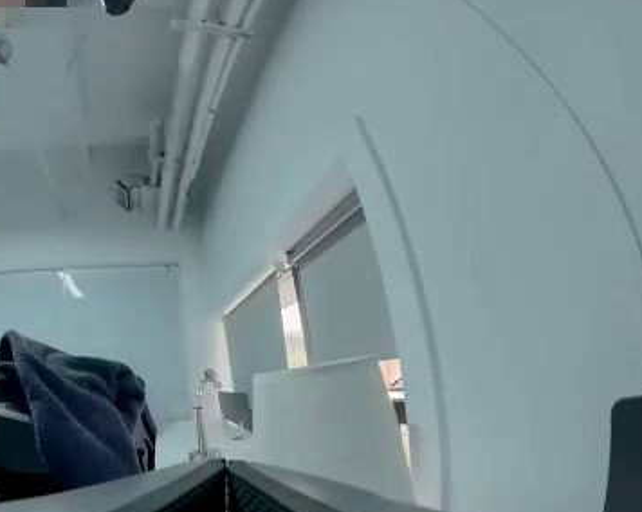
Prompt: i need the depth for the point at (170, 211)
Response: 105.1 inches

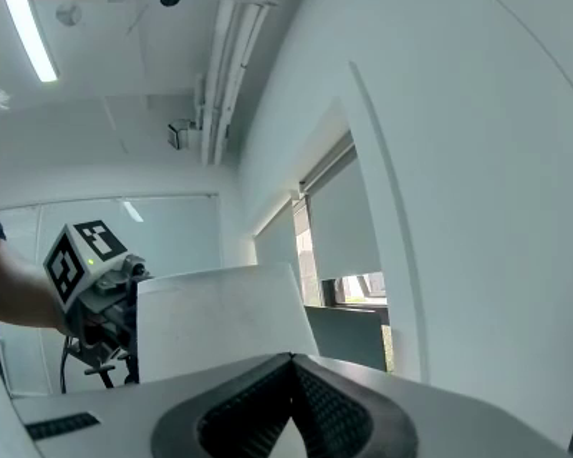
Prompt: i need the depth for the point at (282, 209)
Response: 73.8 inches

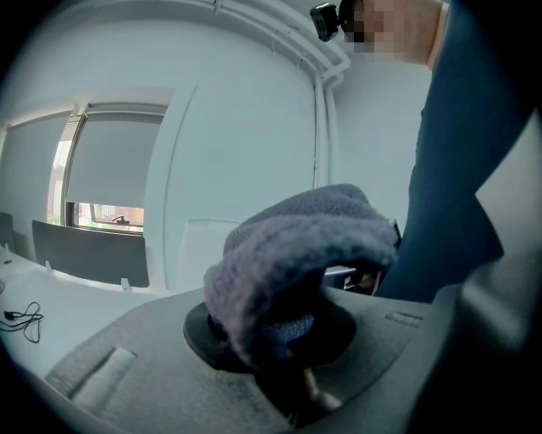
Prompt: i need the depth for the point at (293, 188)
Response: 37.8 inches

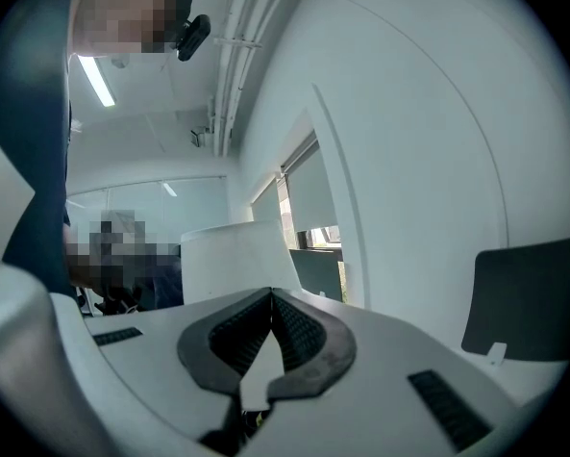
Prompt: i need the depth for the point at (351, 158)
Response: 21.4 inches

